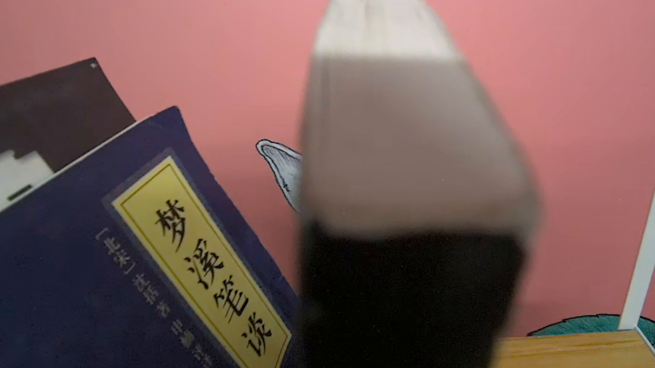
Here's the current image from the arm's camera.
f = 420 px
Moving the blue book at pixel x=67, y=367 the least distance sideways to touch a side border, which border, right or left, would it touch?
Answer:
left
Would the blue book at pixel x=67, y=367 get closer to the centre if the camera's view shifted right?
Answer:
no
